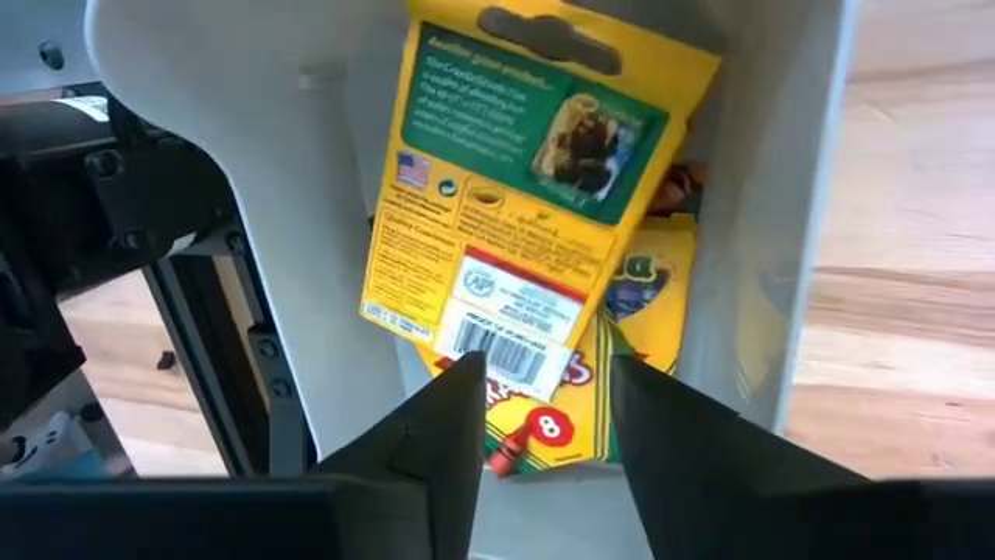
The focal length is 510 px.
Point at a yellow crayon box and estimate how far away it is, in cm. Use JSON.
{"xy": [551, 94], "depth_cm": 13.5}
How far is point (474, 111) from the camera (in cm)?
14.1
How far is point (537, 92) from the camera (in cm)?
13.6
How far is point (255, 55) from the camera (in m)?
0.14
